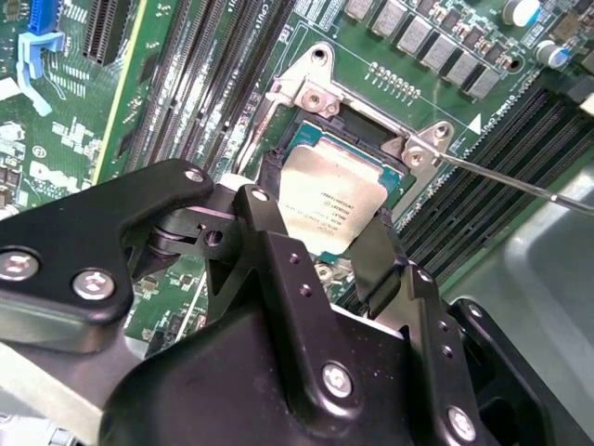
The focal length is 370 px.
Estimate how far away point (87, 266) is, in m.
0.06
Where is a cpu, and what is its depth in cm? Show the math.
Location: (330, 203)
Endpoints: (280, 170), (370, 219)
Size in pixels = √((370 − 280)² + (219 − 170)²) = 102 px
Physical size ≈ 4.2 cm
Depth = focal length × physical size ÷ size in pixels = 370 × 4.2 ÷ 102 = 15.2 cm
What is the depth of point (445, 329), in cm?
9.5
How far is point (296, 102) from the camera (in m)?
0.13
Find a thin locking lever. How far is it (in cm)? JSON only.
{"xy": [519, 182], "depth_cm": 10.9}
